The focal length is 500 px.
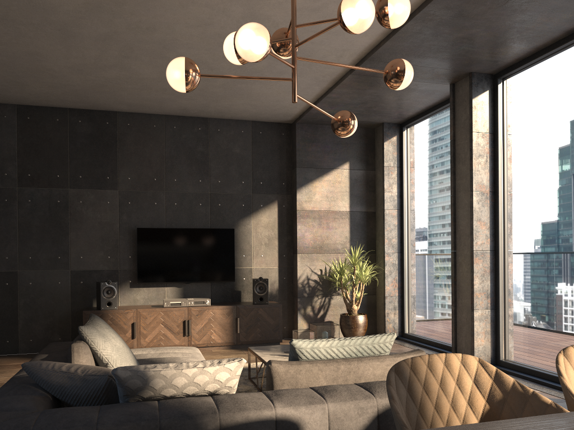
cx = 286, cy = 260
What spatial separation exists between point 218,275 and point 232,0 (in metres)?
3.69

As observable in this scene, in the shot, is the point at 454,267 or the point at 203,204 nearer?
the point at 454,267

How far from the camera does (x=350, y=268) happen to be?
683 cm

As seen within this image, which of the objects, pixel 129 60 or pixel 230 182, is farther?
pixel 230 182

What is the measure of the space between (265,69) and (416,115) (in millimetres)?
2451

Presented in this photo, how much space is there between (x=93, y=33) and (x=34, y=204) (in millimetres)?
2708

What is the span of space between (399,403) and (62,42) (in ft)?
14.4

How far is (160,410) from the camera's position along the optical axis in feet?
5.98

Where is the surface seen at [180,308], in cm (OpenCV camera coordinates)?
(-130, 59, 607)

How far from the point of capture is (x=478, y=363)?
1.59 meters

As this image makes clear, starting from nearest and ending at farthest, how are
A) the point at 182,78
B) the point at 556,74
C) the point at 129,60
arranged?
the point at 182,78, the point at 556,74, the point at 129,60

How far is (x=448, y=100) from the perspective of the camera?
19.1 feet

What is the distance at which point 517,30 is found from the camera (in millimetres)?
4086

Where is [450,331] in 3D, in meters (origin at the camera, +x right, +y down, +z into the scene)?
(1.94, 0.85, 5.89)

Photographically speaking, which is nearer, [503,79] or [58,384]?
[58,384]

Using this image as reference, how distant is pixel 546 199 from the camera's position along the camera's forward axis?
14.6 ft

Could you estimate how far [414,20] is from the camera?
389 centimetres

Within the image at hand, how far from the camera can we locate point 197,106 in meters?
6.18

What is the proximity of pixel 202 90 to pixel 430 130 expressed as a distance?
2.86 meters

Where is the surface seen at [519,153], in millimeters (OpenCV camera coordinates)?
(2245, -1031, 4783)

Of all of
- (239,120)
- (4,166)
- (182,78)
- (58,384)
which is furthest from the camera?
(239,120)

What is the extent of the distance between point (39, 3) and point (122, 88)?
1.85m

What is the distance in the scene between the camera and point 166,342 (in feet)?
19.8
